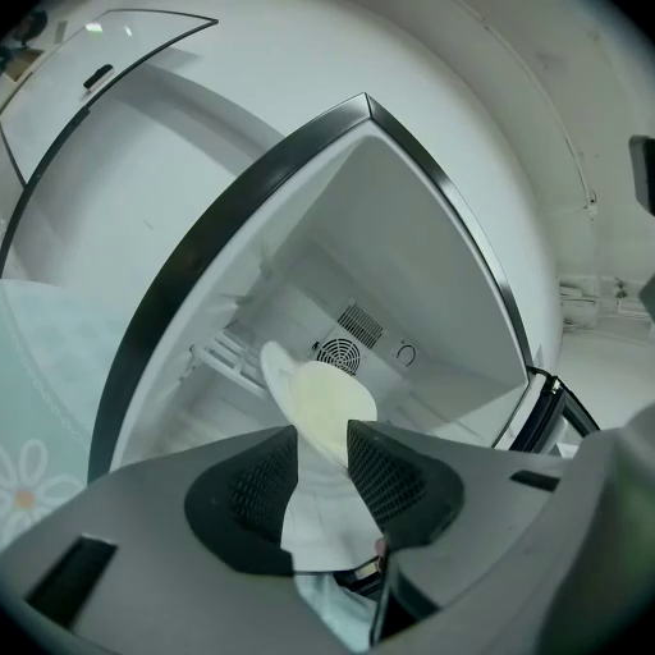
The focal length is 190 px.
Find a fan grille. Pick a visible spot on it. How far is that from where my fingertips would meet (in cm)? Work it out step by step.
Where the fingertips would meet: pixel (341, 416), depth ~ 11.0 cm
Fan grille: pixel (340, 353), depth ~ 33.9 cm
Forward = object depth - fingertip depth = 33.9 - 11.0 = 22.9 cm
Right of the fingertips ~ 1.4 cm
Down from the fingertips ~ -0.8 cm
Straight-line distance = sqrt(forward**2 + right**2 + down**2) = sqrt(22.9**2 + 1.4**2 + (-0.8)**2) = 23.0 cm
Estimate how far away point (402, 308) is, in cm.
31.0
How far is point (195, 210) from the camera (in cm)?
40.6
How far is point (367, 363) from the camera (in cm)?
36.5
